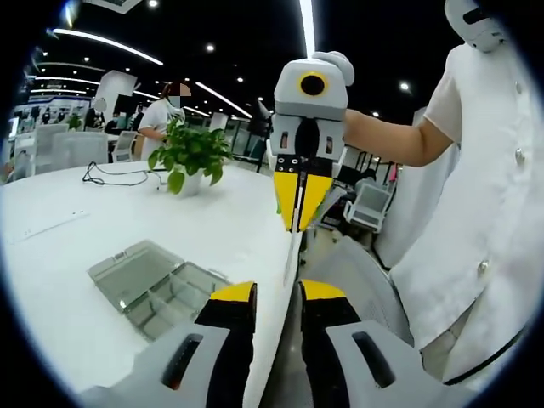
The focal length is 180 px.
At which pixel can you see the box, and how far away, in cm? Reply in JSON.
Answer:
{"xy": [157, 285], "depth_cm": 20.2}

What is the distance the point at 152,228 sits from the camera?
1.279 ft

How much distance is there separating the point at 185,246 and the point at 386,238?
8.933 ft

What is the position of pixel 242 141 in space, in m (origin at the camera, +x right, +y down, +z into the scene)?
(-1.012, -1.865, 5.177)

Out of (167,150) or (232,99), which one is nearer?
(167,150)

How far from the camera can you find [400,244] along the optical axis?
6.241 feet

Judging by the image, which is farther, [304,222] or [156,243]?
[156,243]

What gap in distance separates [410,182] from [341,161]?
2676 millimetres

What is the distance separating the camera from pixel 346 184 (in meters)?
3.339

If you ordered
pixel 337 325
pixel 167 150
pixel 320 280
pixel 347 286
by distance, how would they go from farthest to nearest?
pixel 167 150
pixel 320 280
pixel 347 286
pixel 337 325

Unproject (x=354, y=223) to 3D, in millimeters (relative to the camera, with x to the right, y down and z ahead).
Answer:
(1064, 275, 2242)

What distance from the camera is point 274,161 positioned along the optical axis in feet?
0.514

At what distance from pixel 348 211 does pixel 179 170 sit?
2346 mm

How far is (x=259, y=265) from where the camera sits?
408mm

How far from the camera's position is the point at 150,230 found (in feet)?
1.227

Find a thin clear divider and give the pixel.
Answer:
(293, 242)

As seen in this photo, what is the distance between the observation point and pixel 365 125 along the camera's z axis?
26.2 centimetres

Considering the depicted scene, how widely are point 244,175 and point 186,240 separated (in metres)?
1.173

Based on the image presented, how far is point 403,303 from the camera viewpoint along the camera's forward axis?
0.465ft
